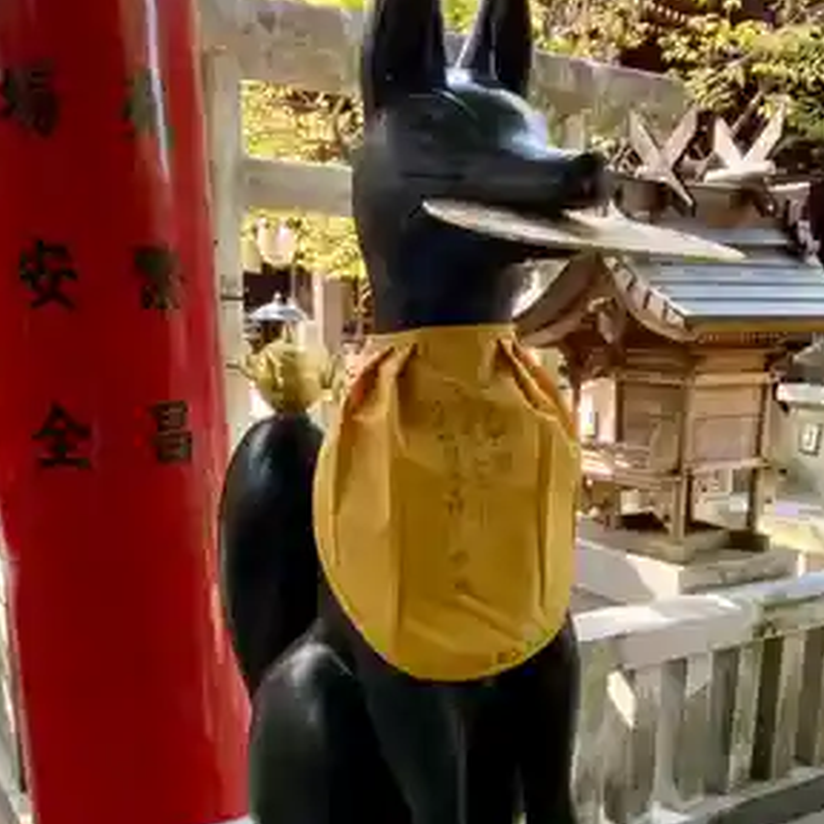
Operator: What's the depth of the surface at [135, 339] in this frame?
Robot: 1.39 m
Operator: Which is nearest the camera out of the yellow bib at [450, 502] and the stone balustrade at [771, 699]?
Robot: the yellow bib
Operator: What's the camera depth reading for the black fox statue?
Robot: 1.10 m
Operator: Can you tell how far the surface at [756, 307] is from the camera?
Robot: 2.76 m
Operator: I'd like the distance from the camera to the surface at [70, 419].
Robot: 1.39 m
